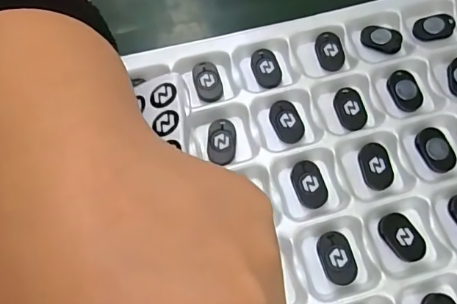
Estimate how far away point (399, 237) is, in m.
0.26
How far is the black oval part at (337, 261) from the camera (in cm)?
25.8
